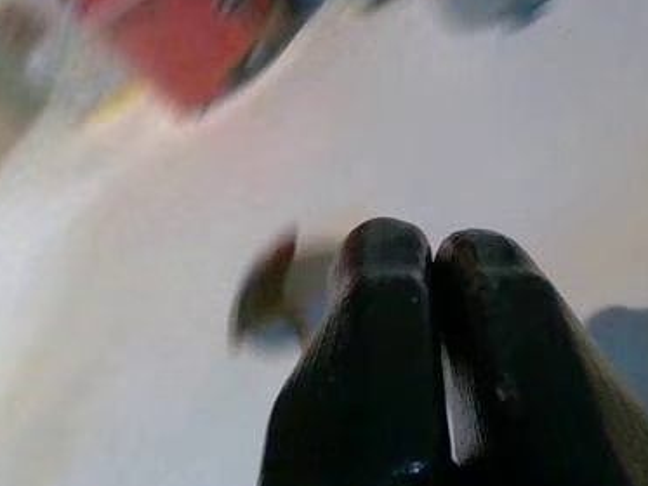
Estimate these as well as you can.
- Which lies at a shorter distance from the camera: the surface at (x=640, y=427) or the red bowl located at (x=185, y=14)?
- The surface at (x=640, y=427)
- How far does the surface at (x=33, y=457) lie from the point of view of this shot?
- 264 millimetres
- What is the distance between the camera and the surface at (x=51, y=25)?
- 533 millimetres
- The surface at (x=242, y=273) vs the surface at (x=18, y=7), which is nearer the lens?
- The surface at (x=242, y=273)
